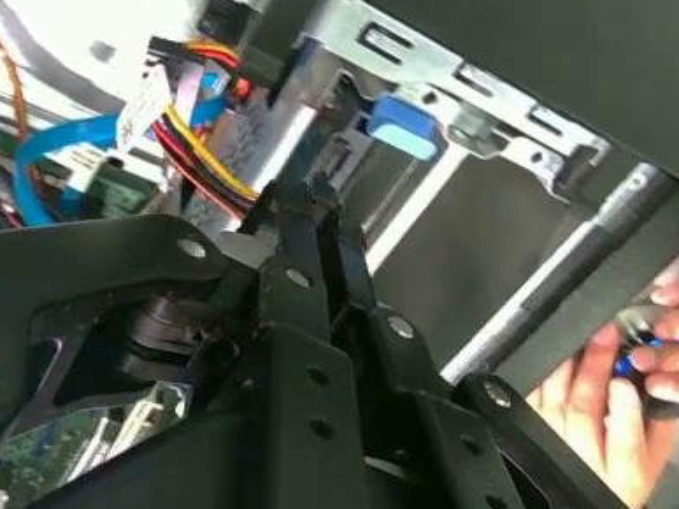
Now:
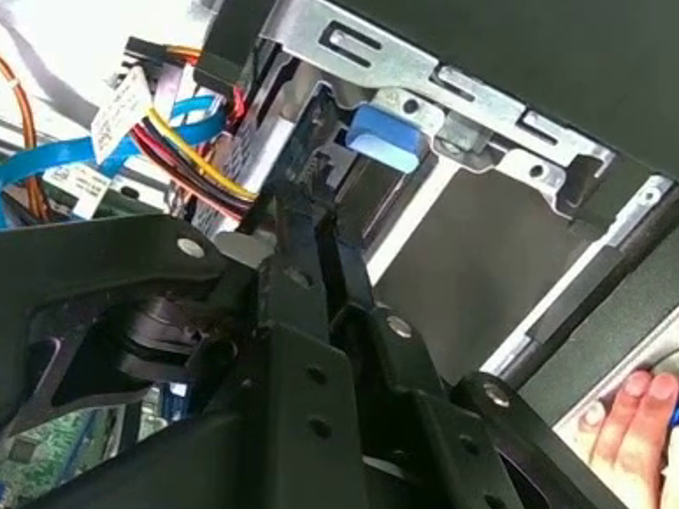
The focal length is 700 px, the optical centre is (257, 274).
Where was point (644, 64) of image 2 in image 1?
[643, 66]
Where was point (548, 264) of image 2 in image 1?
[537, 239]
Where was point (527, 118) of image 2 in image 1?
[536, 112]
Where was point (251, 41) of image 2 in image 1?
[293, 39]
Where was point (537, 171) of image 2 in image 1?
[537, 157]
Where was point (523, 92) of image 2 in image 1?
[537, 89]
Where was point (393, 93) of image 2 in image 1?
[416, 87]
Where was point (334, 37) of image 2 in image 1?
[369, 36]
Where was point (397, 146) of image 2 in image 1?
[415, 135]
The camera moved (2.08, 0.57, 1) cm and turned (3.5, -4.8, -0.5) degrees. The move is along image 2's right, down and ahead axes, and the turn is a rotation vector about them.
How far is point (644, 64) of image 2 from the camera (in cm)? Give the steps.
Same point in image 1: (643, 66)
Lens distortion: small
Without the rotation = (643, 66) rotated by (-3.5, 4.8, 0.5) degrees = (718, 106)
Shift in x = 718 - 644 = 74 px
Pixels from centre = 718 - 257 = 461 px
Depth = (focal length · move right - pixels from centre · move ahead) / shift = (700 · 2.08 - 461 · 1) / 74 = (1456 - 461) / 74 = 995 / 74 = 13.4 cm
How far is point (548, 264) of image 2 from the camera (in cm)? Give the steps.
Same point in image 1: (537, 239)
Lens distortion: small
Without the rotation = (537, 239) rotated by (-3.5, 4.8, 0.5) degrees = (607, 284)
Shift in x = 607 - 548 = 59 px
Pixels from centre = 607 - 257 = 350 px
Depth = (focal length · move right - pixels from centre · move ahead) / shift = (700 · 2.08 - 350 · 1) / 59 = (1456 - 350) / 59 = 1106 / 59 = 18.7 cm
